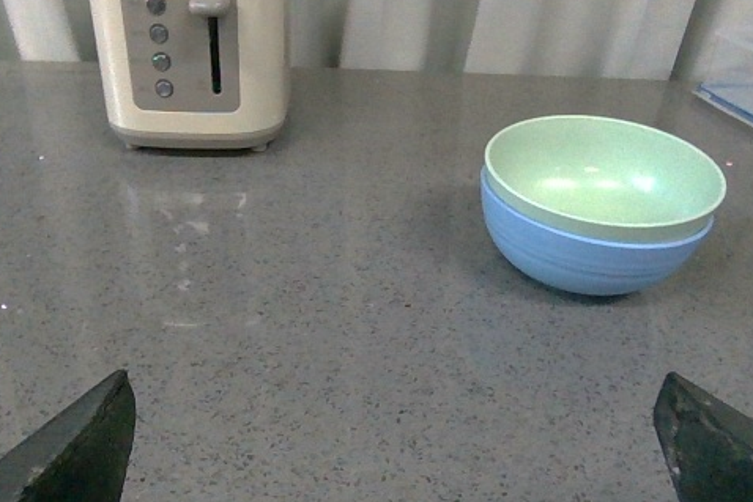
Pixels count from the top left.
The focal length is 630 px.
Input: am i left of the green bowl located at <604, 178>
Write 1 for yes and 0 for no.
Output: 1
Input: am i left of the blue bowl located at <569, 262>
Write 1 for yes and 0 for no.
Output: 1
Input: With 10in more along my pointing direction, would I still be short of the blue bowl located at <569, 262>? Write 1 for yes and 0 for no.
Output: 0
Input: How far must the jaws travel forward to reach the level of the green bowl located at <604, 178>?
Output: Roughly 316mm ahead of the tips.
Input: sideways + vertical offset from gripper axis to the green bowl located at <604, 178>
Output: Move 177mm right and 93mm down.
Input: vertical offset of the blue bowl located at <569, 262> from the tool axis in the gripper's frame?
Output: The gripper should go 99mm down.
